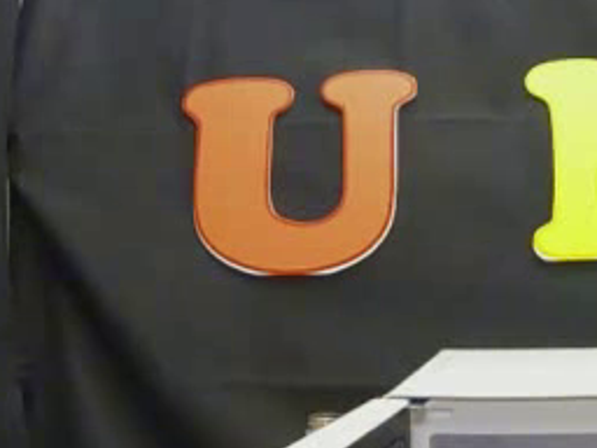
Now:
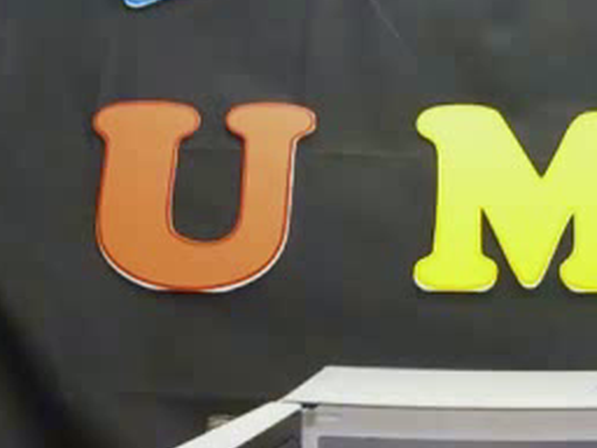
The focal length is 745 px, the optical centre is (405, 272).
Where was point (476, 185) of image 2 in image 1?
[595, 145]
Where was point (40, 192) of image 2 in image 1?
[133, 180]
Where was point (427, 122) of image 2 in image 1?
[537, 80]
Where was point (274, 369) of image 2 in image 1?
[391, 353]
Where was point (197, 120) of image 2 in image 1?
[290, 94]
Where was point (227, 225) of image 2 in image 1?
[330, 202]
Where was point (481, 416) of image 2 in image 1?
out of view
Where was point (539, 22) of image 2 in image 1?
out of view
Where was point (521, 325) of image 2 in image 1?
out of view
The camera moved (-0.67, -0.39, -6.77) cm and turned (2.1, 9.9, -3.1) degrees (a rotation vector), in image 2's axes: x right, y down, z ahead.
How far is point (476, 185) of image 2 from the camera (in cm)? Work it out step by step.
Match in image 1: (595, 145)
Lens distortion: too large to triangulate
Depth by eye ≈ 99.4 cm
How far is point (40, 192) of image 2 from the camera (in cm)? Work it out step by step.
Match in image 1: (133, 180)
Lens distortion: too large to triangulate
Depth by eye ≈ 91.8 cm
